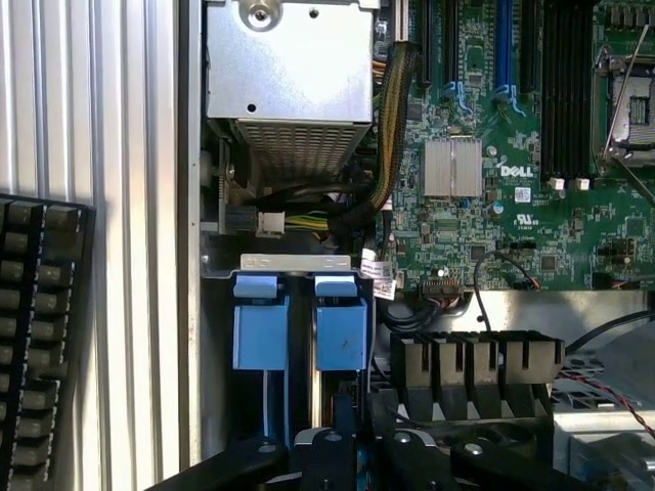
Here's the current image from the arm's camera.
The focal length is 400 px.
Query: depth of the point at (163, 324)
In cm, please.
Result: 31.5 cm
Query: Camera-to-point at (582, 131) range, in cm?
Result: 30.4 cm
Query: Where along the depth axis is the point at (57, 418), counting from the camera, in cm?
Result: 28.4 cm
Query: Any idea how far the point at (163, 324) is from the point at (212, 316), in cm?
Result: 18.0 cm
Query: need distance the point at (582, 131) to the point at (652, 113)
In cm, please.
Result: 6.3 cm
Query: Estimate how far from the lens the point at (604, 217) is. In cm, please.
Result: 31.4 cm
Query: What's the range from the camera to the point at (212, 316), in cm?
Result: 15.9 cm
